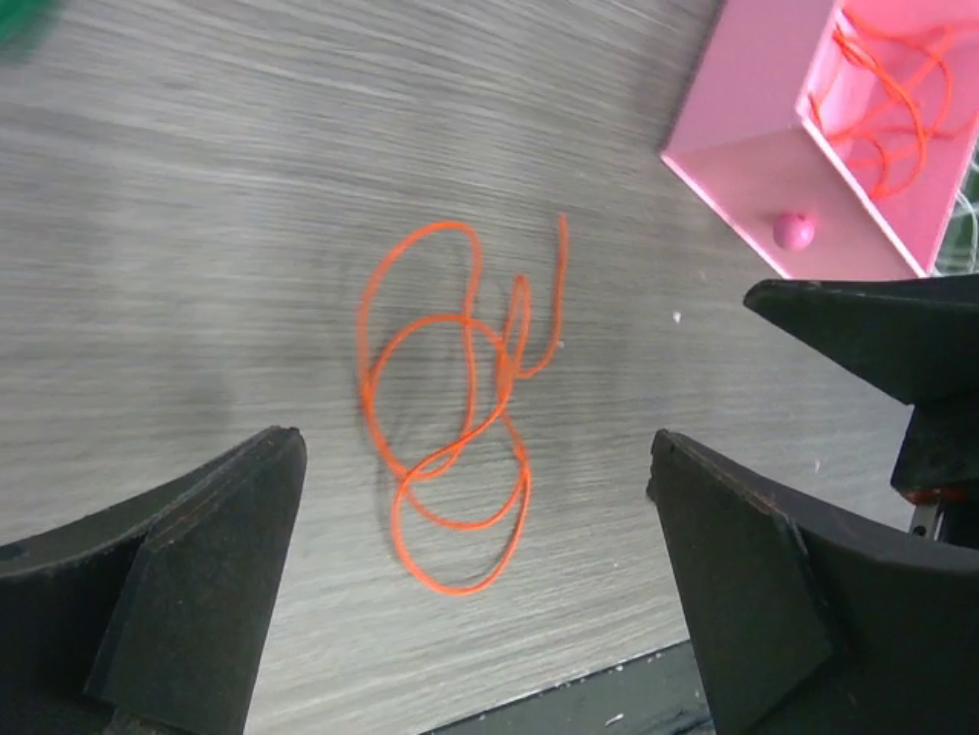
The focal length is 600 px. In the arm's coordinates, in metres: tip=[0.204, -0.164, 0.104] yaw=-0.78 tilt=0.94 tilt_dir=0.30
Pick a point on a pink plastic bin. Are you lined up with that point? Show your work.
Pink plastic bin: pixel (750, 149)
Going straight down, the gripper lands at: (347, 403)
Offset right in the picture ~ 0.169 m
Offset up in the picture ~ 0.107 m
Picture right, in the arm's axes = (cos(yaw), sin(yaw)) = (cos(-0.78), sin(-0.78)) = (0.711, -0.703)
Picture up, in the arm's axes = (-sin(yaw), cos(yaw)) = (0.703, 0.711)
Move = offset right * picture right + offset up * picture up = 0.169 * (0.711, -0.703) + 0.107 * (0.703, 0.711) = (0.195, -0.043) m
Goal = tip + move = (0.204, -0.164) + (0.195, -0.043) = (0.399, -0.207) m
Distance to move = sqrt(0.195**2 + (-0.043)**2) = 0.200 m
Lined up (within 0.02 m)? 0.200 >= 0.02, so no
